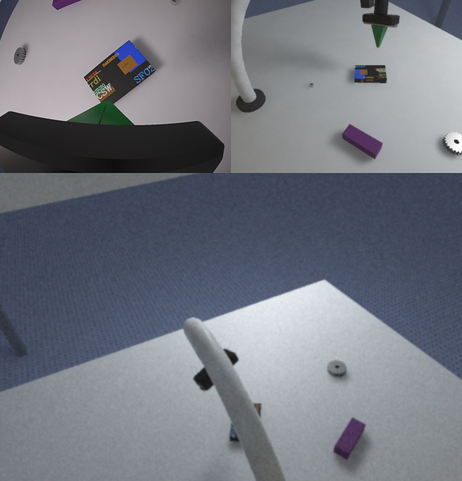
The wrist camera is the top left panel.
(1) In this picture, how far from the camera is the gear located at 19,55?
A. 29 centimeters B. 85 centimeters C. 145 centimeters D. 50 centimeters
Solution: A. 29 centimeters
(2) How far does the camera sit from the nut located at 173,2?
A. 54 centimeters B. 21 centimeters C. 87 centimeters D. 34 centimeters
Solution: B. 21 centimeters
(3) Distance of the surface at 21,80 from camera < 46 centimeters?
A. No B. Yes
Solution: B. Yes
